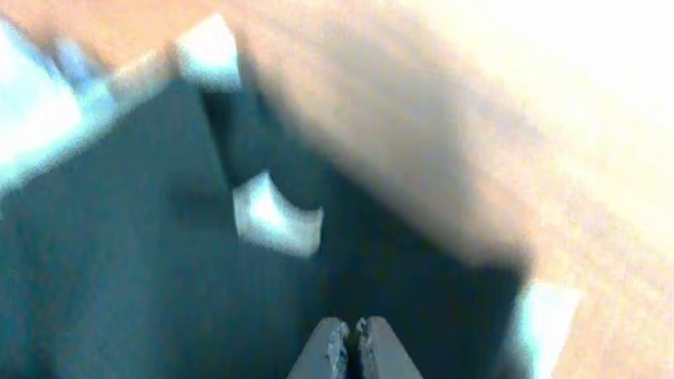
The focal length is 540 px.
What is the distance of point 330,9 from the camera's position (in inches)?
14.56

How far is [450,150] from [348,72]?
0.271ft

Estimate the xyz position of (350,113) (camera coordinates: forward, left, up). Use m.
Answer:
(0.334, -0.009, 0.047)

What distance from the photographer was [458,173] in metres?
0.33

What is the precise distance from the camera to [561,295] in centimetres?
30.6

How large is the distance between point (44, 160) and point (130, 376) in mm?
105

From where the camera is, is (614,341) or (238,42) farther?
(238,42)

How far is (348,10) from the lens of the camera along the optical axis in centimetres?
37.2

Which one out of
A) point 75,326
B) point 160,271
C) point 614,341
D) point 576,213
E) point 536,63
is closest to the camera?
point 75,326

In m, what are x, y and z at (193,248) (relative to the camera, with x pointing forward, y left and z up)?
(0.262, 0.068, -0.028)

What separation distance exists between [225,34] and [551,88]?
0.23 metres

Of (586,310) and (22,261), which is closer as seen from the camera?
(22,261)

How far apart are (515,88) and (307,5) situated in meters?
0.16

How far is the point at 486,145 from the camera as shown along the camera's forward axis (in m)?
0.34

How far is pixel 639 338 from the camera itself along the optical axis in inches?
11.94

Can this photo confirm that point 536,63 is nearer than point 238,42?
No

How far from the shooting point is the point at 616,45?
14.78 inches

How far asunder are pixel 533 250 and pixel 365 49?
0.551 ft

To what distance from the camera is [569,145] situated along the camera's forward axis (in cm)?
35.6

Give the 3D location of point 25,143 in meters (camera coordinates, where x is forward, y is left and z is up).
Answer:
(0.251, 0.143, 0.021)

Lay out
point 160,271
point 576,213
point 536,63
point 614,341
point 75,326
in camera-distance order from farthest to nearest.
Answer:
point 536,63 → point 576,213 → point 614,341 → point 160,271 → point 75,326

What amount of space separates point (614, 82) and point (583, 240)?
0.14 metres

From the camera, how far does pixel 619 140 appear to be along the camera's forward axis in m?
0.37
